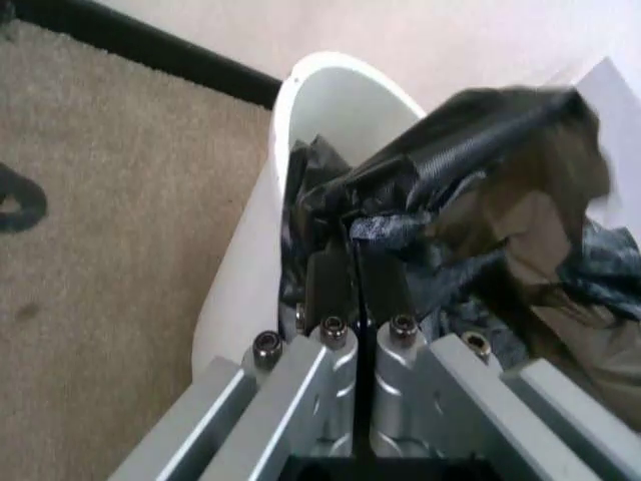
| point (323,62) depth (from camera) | 0.26 metres |
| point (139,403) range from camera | 0.34 metres |
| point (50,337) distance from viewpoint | 0.32 metres |
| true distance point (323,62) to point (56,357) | 0.33 metres |
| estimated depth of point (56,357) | 0.31 metres |
